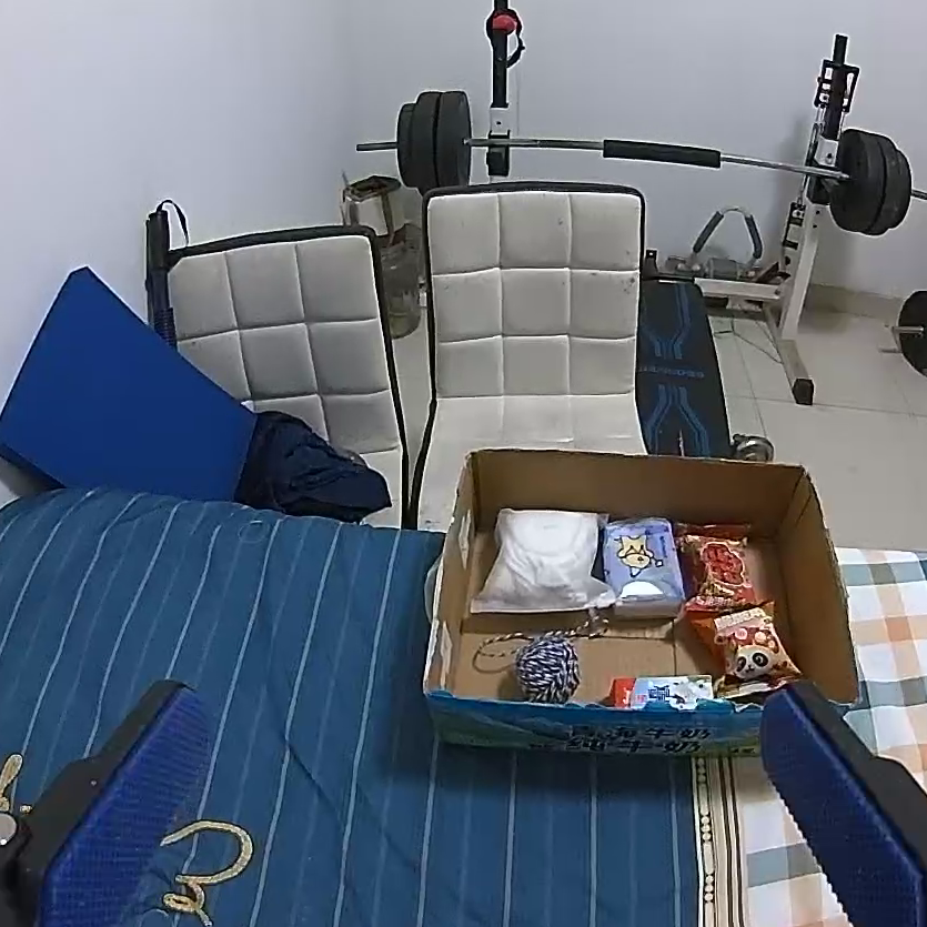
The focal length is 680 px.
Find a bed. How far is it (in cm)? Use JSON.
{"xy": [364, 896], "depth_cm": 45.0}
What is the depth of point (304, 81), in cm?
150.0
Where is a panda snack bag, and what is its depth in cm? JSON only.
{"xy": [746, 646], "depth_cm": 53.3}
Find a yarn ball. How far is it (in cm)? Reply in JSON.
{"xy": [547, 667], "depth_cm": 53.1}
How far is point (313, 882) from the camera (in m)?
0.456
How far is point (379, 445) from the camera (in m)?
1.224
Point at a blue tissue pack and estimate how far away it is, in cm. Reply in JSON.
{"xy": [642, 563], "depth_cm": 62.3}
